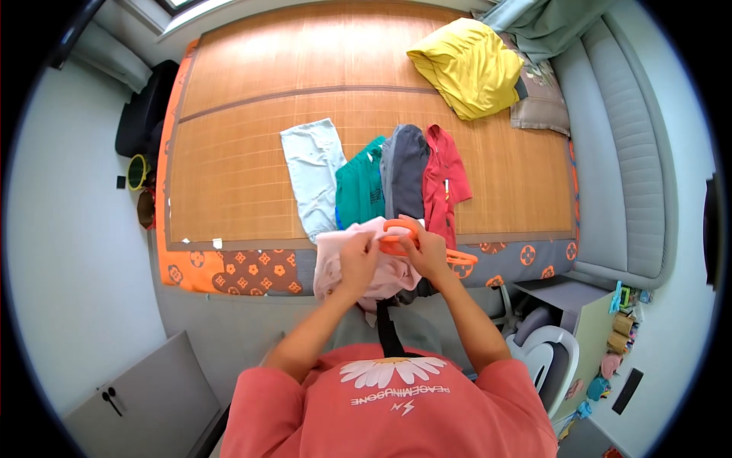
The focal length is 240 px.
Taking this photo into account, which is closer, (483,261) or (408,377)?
(408,377)

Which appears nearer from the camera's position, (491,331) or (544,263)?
(491,331)

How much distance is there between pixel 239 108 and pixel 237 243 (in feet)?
1.759

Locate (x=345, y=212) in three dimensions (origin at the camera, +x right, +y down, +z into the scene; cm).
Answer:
(-5.9, -5.7, 71.8)

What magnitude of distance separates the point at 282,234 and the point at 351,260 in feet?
1.471

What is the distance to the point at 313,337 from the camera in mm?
356

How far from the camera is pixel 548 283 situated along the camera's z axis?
97.5cm

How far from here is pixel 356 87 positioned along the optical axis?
758 mm

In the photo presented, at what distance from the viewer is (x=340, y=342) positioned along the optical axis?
48.0 cm

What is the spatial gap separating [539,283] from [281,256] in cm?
125.0

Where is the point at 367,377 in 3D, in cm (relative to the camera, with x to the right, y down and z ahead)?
(0.3, 17.9, 24.7)

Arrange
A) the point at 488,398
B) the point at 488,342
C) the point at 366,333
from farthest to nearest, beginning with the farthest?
the point at 366,333 → the point at 488,342 → the point at 488,398

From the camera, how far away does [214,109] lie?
2.426ft

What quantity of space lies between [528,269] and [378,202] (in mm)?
674

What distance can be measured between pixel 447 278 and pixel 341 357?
0.243 metres

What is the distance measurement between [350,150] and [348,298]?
54.3 centimetres

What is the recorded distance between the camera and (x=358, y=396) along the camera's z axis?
0.212 metres

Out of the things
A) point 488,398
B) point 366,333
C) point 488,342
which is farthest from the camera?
point 366,333

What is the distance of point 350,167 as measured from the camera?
738 mm

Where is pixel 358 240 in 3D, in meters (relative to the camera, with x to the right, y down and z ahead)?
(-0.011, 0.018, 0.425)

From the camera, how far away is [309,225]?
0.750 metres

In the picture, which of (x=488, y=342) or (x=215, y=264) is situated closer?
(x=488, y=342)

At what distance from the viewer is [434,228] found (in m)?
0.738
